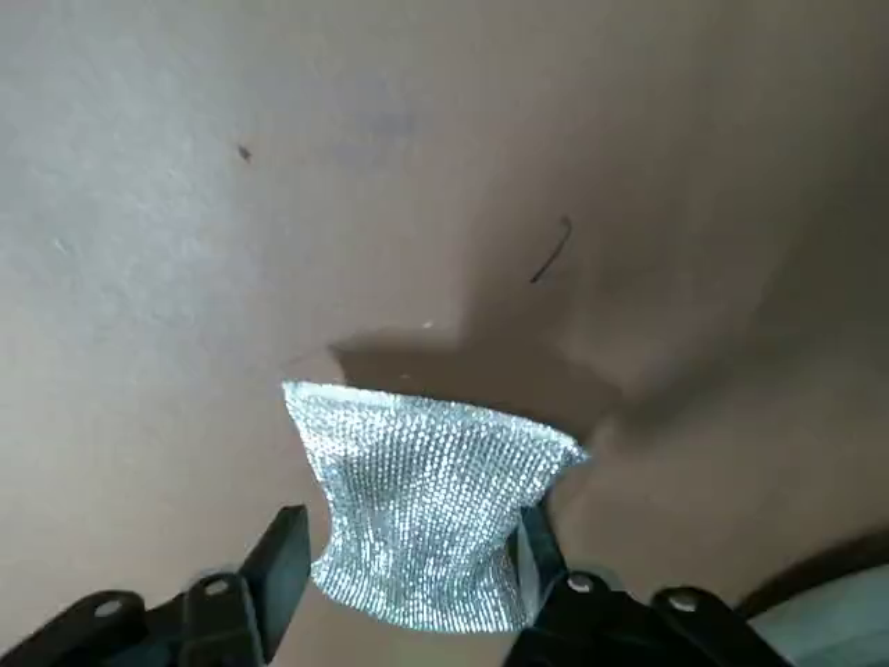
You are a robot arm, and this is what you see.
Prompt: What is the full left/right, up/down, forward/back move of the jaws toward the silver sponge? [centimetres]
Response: 0.3 centimeters to the right, 0.8 centimeters up, 1.2 centimeters forward

